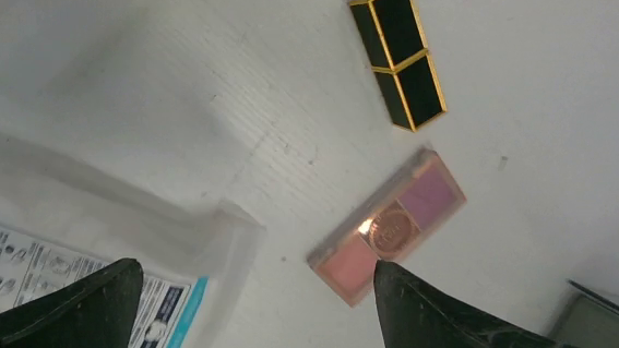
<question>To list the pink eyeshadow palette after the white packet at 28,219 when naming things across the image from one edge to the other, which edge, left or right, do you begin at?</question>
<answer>left</answer>
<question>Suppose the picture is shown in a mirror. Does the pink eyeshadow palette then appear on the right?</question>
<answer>no</answer>
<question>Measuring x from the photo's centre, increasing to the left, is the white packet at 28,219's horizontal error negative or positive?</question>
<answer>positive</answer>
